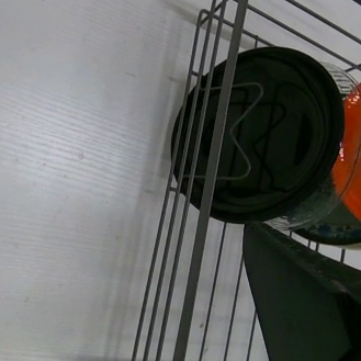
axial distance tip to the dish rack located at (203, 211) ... 9cm
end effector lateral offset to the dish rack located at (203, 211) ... right: 6cm
